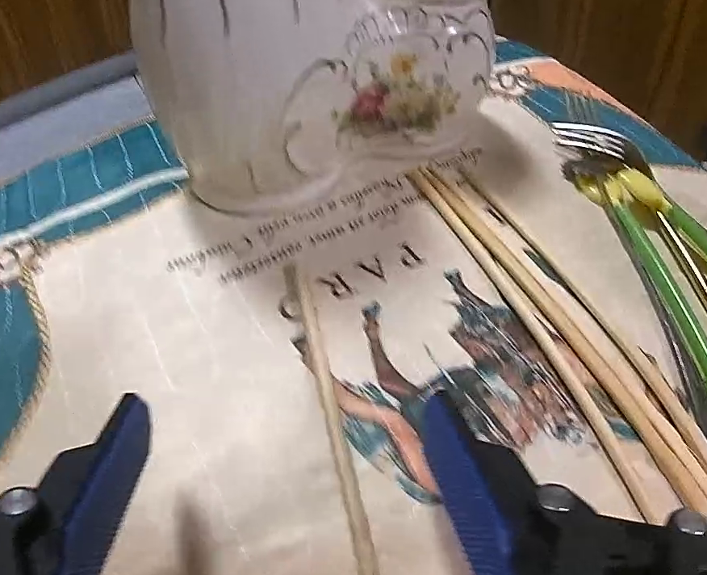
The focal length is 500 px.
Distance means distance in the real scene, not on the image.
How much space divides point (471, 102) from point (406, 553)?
19.5 centimetres

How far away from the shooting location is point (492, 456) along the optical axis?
90 mm

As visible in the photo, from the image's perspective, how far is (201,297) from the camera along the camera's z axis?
18.6cm

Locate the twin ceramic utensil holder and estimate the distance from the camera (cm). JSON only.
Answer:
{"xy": [289, 49], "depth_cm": 15.7}

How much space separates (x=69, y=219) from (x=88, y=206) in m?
0.012

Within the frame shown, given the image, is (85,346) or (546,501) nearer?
(546,501)

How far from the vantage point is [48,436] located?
142mm

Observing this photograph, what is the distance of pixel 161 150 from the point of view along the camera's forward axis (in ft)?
0.815

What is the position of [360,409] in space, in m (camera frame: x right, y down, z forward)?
(0.003, 0.039, 0.158)

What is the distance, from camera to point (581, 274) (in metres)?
0.199

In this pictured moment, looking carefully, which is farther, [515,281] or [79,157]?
[79,157]

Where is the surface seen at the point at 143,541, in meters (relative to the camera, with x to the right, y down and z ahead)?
(-0.059, 0.076, 0.123)

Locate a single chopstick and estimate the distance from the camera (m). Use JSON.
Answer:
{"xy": [345, 477], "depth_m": 0.143}

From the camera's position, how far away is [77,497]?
0.069 metres

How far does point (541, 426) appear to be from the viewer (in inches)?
6.03

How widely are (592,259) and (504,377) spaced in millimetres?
80

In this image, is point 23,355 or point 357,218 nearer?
point 23,355

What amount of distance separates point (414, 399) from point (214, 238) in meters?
0.109

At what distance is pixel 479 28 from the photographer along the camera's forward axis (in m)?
0.201
